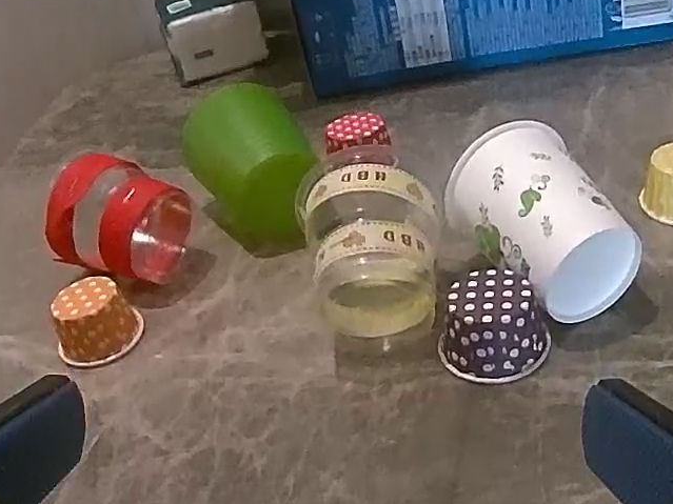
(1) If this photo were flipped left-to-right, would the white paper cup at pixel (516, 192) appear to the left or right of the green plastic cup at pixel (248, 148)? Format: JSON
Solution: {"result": "left"}
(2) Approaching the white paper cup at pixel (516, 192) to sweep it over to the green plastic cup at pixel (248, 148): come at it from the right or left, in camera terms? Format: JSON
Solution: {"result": "right"}
